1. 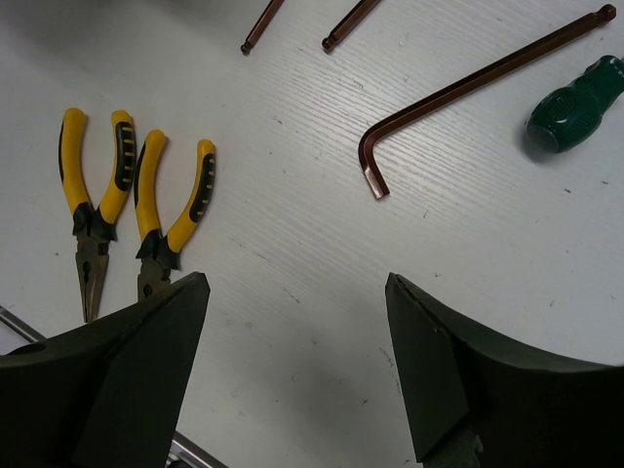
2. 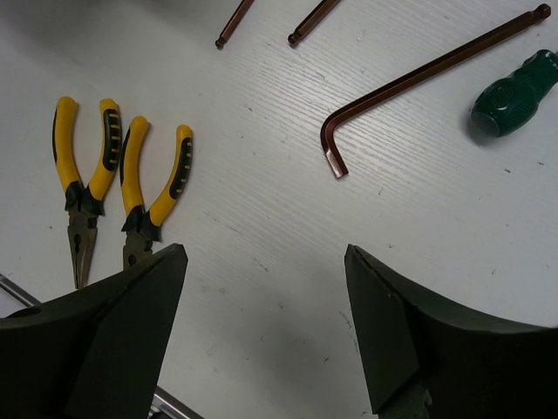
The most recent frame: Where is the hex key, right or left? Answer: right
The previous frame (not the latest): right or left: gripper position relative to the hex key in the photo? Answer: left
